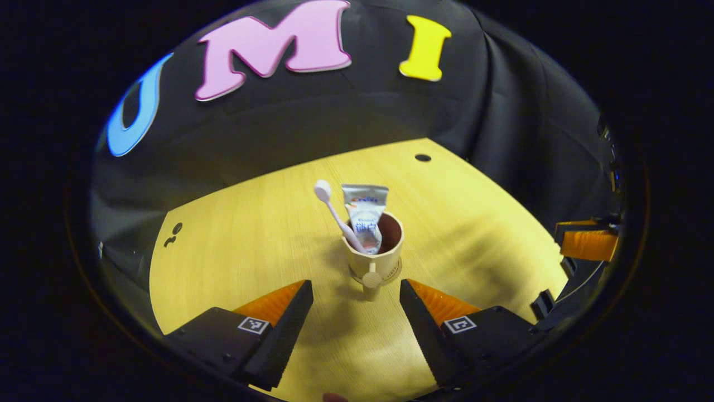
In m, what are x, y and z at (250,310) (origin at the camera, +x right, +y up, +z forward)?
(-0.065, -0.073, 0.078)

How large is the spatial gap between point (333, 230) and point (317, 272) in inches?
3.97

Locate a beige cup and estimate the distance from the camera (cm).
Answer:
(372,257), 18.4 cm

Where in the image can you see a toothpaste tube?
[365, 215]

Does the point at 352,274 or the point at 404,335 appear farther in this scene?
the point at 352,274

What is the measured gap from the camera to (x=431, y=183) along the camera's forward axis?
0.43m

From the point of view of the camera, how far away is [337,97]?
36.6 cm

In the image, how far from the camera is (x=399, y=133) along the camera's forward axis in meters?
0.54

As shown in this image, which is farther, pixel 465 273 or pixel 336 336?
pixel 465 273

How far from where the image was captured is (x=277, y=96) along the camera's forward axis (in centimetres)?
30.6

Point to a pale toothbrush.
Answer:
(336, 215)

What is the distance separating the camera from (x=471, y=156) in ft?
2.33

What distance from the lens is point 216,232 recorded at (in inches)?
13.80

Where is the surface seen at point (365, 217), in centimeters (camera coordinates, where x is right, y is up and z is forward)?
(1.1, -1.5, 20.0)

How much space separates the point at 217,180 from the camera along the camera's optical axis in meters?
0.42

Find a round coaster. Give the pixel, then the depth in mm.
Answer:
[396, 271], 267 mm

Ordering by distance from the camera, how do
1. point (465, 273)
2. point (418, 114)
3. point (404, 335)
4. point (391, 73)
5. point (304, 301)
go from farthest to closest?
point (418, 114) > point (391, 73) > point (465, 273) > point (404, 335) > point (304, 301)

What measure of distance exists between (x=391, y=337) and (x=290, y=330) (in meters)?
0.19

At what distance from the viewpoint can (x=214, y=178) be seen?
15.87 inches

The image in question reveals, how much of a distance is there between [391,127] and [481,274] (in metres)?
0.51

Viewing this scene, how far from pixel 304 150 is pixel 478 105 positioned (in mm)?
759

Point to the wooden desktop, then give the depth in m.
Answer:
(250, 235), 0.344 m
